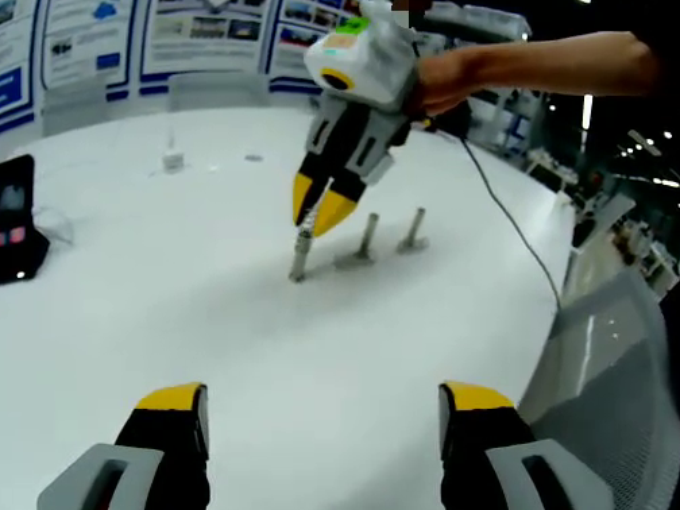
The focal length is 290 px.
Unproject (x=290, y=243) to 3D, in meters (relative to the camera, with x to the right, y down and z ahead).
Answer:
(-0.060, -0.014, 0.348)

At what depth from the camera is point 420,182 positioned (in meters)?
0.661

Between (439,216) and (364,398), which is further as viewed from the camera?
(439,216)

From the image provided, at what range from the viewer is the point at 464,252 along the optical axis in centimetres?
43.5

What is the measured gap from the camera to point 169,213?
33.7 cm

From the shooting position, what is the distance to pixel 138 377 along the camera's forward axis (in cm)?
16.6

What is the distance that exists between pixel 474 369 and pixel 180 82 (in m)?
1.153

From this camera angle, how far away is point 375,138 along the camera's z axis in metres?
0.220

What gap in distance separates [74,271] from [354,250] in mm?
344

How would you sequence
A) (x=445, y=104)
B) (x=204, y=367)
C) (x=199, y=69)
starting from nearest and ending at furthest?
(x=204, y=367)
(x=445, y=104)
(x=199, y=69)

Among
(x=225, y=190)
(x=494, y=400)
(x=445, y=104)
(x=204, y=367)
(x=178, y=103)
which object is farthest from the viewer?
(x=178, y=103)

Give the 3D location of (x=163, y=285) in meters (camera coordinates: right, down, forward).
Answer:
(-0.174, 0.031, 0.245)

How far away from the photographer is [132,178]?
0.389m

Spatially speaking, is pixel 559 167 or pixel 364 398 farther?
pixel 559 167

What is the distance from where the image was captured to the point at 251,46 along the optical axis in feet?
5.641

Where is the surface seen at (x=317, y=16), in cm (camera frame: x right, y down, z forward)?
(-14.5, -205.0, 183.6)

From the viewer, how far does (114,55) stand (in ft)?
3.544

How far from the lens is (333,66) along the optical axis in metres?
0.166

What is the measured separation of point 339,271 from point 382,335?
0.307 feet

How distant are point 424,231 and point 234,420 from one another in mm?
392

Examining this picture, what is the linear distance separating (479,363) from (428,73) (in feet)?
0.932

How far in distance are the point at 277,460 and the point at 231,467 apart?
32mm
